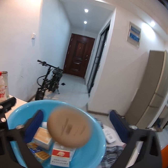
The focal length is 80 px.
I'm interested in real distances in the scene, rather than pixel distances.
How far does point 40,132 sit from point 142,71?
1.854 meters

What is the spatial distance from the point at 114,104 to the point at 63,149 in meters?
1.592

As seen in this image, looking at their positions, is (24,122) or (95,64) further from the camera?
(95,64)

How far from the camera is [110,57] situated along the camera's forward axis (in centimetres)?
128.6

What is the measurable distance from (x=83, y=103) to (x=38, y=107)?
1762mm

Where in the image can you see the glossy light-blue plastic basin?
(16, 113)

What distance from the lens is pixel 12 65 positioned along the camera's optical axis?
676mm

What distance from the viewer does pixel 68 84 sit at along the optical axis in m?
2.852

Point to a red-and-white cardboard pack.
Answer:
(60, 157)

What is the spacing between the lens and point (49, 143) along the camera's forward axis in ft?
0.590

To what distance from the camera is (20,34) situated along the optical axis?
2.008ft

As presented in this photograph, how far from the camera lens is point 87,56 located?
369.6 cm

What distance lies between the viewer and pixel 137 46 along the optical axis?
1.183m

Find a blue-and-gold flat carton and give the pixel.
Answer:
[38, 153]

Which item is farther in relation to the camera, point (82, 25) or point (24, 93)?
point (82, 25)

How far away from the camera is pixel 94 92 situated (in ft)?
4.997

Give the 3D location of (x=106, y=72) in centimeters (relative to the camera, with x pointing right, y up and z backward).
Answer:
(40.5, 20.9, -137.2)

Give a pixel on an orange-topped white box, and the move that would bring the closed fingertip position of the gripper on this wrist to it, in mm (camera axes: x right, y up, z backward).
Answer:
[43,137], offset (-116, -131, -58)

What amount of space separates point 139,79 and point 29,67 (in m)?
2.148

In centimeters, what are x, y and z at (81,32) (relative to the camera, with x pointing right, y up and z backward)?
(-4.6, 249.2, -328.1)

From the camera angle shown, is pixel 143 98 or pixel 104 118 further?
pixel 104 118
